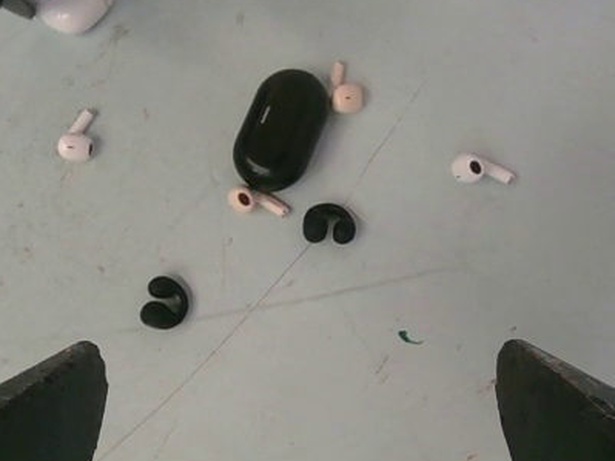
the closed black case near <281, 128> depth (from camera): 33.3 cm
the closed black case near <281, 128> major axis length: 6.7 cm
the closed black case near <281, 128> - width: 3.9 cm
